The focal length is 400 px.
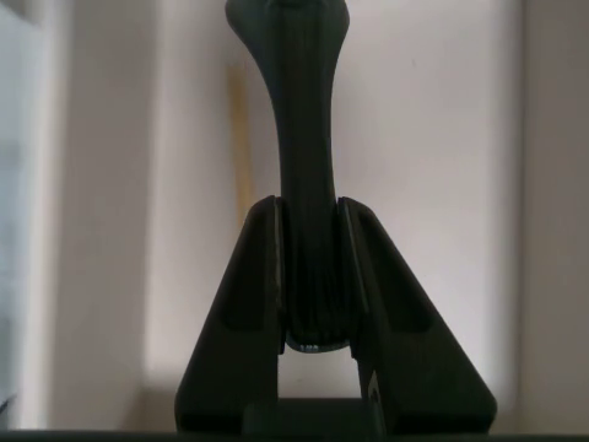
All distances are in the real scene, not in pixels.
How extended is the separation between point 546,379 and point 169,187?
0.346 m

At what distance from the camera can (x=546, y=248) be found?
307mm

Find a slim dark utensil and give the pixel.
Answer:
[304,111]

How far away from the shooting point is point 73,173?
9.84 inches

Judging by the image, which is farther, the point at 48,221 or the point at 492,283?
the point at 492,283

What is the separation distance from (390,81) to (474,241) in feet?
0.530

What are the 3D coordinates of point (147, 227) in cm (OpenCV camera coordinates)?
(-13.3, 0.6, 35.6)

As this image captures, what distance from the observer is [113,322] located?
30.3cm

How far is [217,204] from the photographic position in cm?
37.0

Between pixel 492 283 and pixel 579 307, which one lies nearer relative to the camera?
pixel 579 307

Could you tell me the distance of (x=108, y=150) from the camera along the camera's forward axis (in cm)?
29.0

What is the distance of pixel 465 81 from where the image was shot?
356mm

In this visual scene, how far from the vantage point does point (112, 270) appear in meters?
0.301

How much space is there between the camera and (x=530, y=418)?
32.3 cm

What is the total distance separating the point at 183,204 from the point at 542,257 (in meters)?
0.303

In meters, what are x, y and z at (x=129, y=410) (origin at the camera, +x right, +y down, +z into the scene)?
(-0.142, 0.163, 0.335)

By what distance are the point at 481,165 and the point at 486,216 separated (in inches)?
1.83
